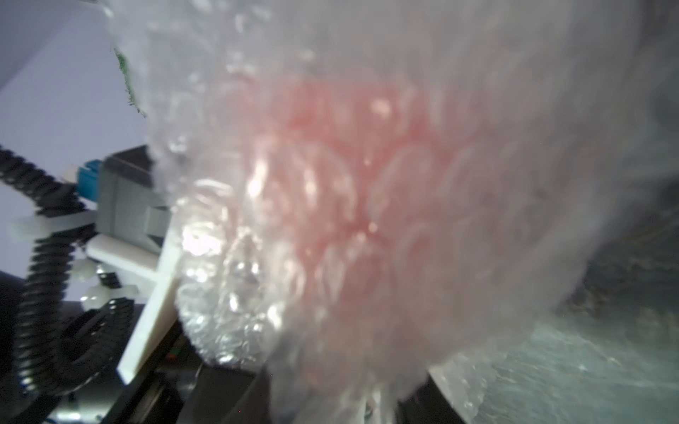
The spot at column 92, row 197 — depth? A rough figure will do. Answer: 8 centimeters
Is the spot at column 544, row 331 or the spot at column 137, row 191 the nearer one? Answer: the spot at column 137, row 191
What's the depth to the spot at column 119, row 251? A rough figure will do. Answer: 8 centimeters
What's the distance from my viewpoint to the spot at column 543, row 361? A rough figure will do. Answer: 10 centimeters
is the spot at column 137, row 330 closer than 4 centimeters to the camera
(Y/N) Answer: N
